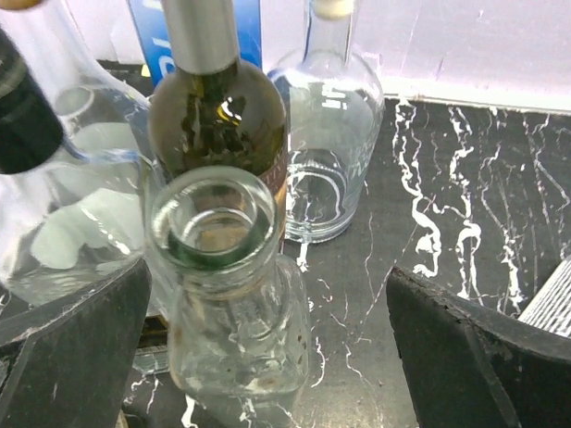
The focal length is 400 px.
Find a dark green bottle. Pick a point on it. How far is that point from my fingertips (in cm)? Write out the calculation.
Where the fingertips would meet: pixel (264, 274), depth ≈ 14.9 cm
Dark green bottle: pixel (218, 121), depth ≈ 18.7 cm
Forward = object depth - fingertip depth = 18.7 - 14.9 = 3.8 cm
Right of the fingertips ≈ -2.2 cm
Down from the fingertips ≈ -6.6 cm
Total distance = sqrt(forward^2 + right^2 + down^2) = sqrt(3.8^2 + (-2.2)^2 + (-6.6)^2) = 7.9 cm
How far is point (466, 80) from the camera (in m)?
0.475
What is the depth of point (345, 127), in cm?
28.5
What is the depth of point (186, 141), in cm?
19.2
